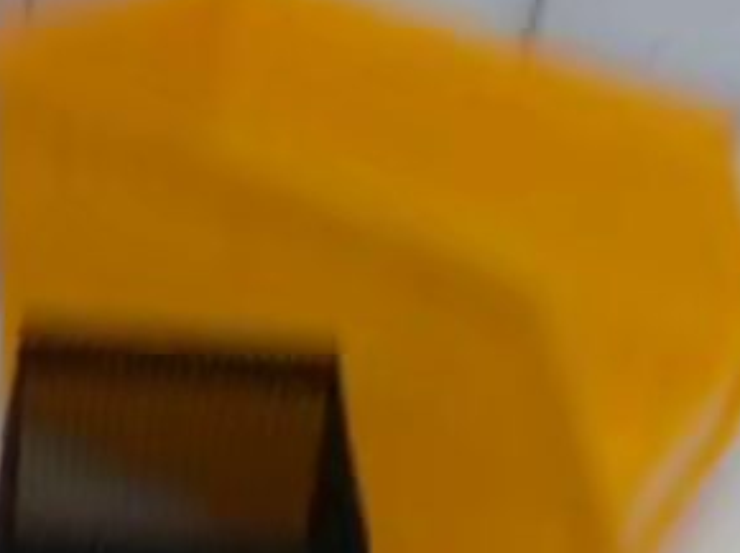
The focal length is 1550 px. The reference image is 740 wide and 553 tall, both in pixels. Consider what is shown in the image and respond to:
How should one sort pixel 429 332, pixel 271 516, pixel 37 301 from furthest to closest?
pixel 37 301
pixel 429 332
pixel 271 516

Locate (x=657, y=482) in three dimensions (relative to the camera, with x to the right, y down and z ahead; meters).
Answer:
(0.075, 0.054, 0.413)

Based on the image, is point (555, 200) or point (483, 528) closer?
point (483, 528)

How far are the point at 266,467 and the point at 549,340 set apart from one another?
77 mm

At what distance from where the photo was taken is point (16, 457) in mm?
287

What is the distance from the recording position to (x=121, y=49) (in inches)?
18.52

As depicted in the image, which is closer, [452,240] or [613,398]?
[452,240]

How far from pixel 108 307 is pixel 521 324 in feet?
0.45

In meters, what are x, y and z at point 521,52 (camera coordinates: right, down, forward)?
(0.047, -0.070, 0.489)

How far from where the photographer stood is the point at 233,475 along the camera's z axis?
34.5 cm

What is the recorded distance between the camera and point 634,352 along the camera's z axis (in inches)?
19.24

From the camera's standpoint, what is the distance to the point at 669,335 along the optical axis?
1.589 feet

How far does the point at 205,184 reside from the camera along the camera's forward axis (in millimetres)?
411

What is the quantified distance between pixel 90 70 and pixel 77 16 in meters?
0.02

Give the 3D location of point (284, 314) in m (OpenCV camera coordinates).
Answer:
(-0.023, 0.010, 0.416)

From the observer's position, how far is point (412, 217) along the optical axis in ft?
1.25

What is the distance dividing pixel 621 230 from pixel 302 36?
12.5 centimetres

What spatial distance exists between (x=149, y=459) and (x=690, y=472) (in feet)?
0.58

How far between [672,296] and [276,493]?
0.611 feet

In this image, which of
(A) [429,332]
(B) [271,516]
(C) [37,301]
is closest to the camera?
(B) [271,516]

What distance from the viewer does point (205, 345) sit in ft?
1.09

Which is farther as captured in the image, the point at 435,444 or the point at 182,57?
the point at 182,57

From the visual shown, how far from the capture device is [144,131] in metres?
0.41
